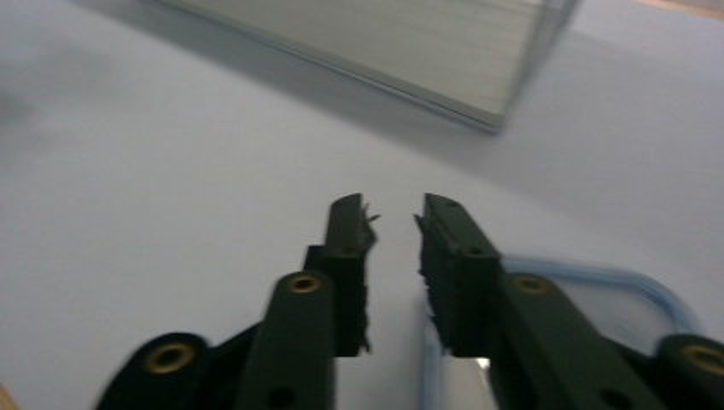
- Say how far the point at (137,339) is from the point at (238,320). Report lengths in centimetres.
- 5.0 centimetres
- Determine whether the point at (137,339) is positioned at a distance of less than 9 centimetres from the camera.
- No
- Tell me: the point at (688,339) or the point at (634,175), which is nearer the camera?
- The point at (688,339)
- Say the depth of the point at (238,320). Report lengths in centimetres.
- 18.5 centimetres
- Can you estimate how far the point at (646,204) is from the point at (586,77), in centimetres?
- 11.5 centimetres
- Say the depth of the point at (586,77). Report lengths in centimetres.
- 27.7 centimetres
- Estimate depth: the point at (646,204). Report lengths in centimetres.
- 21.4 centimetres
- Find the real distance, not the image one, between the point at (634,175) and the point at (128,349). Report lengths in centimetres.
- 29.7 centimetres
